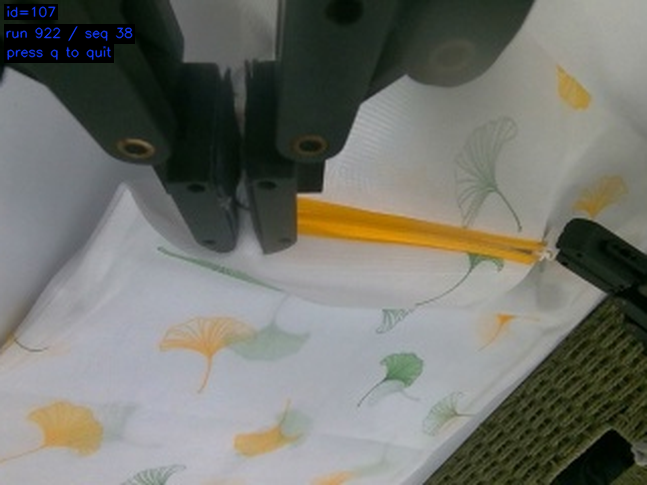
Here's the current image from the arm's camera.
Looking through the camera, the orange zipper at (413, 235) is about 17.2 cm away.
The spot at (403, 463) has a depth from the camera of 44.4 cm.
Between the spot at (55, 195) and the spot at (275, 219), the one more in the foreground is the spot at (275, 219).
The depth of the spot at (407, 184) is 16.7 cm.
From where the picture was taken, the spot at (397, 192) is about 16.5 cm away.
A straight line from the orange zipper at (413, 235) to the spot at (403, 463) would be 35.5 cm long.
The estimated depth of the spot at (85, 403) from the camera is 23.5 cm.
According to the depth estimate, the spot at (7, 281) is 17.9 cm from the camera.
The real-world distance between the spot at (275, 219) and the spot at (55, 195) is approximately 12.4 cm.
